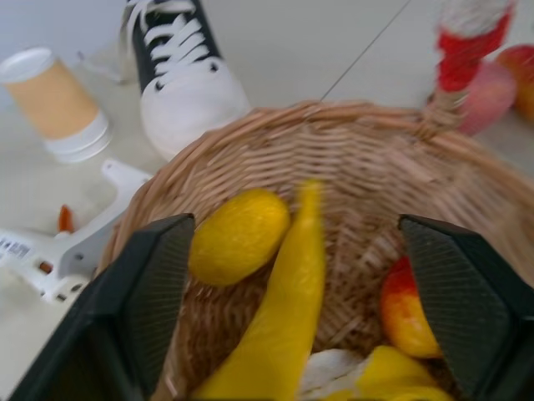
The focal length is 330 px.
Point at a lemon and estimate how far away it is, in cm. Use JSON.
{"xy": [239, 237], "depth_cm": 19.9}
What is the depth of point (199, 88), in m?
0.287
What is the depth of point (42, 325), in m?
0.238
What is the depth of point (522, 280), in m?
0.064
